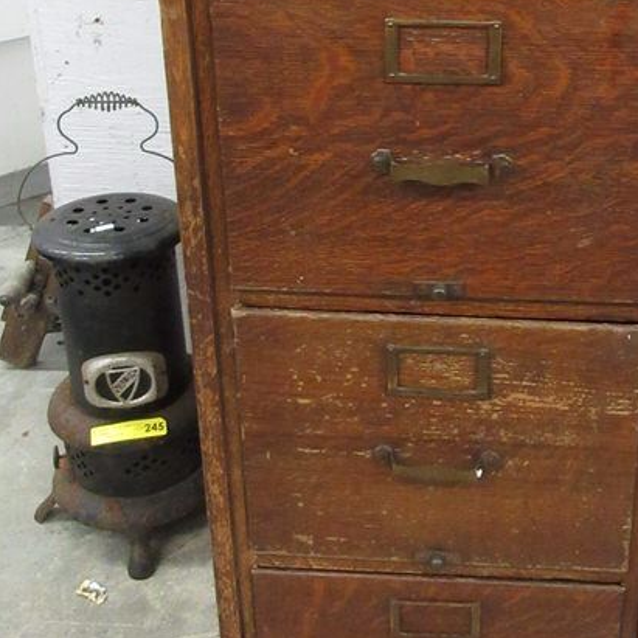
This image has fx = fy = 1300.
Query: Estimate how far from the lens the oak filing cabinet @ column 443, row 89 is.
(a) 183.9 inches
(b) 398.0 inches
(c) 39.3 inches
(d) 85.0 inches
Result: (c)
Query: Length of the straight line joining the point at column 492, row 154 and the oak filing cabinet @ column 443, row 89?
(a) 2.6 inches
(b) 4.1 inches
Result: (a)
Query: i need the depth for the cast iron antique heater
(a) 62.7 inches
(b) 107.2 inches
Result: (a)
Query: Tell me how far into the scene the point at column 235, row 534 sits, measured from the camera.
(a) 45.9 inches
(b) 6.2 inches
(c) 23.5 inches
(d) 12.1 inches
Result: (a)
